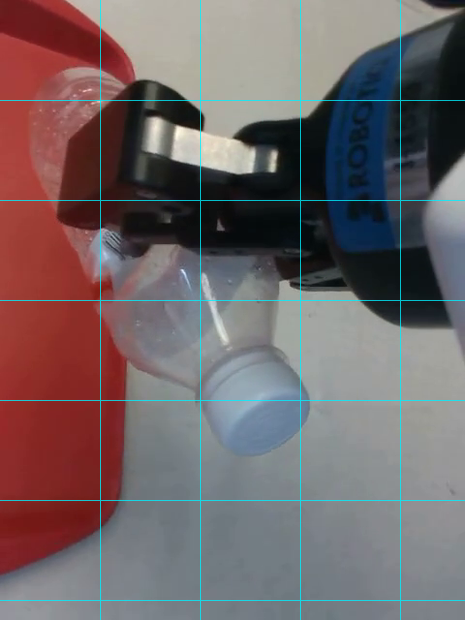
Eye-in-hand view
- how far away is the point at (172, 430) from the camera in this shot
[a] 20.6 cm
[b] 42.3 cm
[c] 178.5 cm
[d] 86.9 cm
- [b] 42.3 cm
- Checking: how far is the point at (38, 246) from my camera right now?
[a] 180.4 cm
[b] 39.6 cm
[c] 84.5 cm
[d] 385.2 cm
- [b] 39.6 cm
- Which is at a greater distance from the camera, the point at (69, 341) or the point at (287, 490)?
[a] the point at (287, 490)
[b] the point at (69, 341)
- [a] the point at (287, 490)
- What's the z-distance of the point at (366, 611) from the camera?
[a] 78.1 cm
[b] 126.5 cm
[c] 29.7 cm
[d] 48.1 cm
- [d] 48.1 cm
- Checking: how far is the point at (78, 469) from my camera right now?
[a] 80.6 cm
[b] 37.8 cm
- [b] 37.8 cm
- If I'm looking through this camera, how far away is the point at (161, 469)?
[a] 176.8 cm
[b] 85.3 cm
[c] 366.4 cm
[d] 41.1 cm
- [d] 41.1 cm
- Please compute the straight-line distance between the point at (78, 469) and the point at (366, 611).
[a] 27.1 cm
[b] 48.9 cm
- [a] 27.1 cm
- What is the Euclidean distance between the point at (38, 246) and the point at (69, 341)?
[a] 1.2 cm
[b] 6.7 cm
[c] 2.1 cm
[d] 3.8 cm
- [b] 6.7 cm
